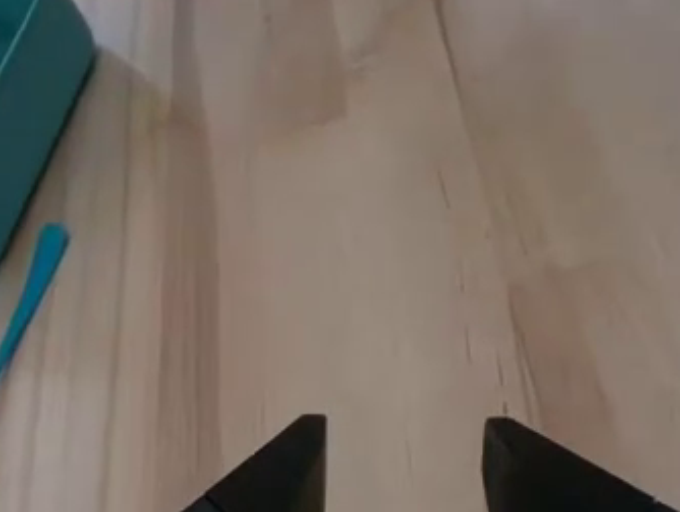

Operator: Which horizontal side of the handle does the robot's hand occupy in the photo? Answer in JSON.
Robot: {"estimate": "right"}
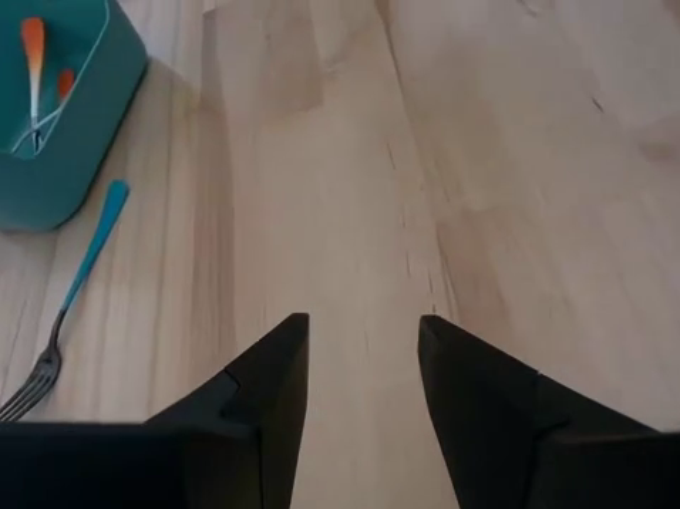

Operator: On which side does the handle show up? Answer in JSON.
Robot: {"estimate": "left"}
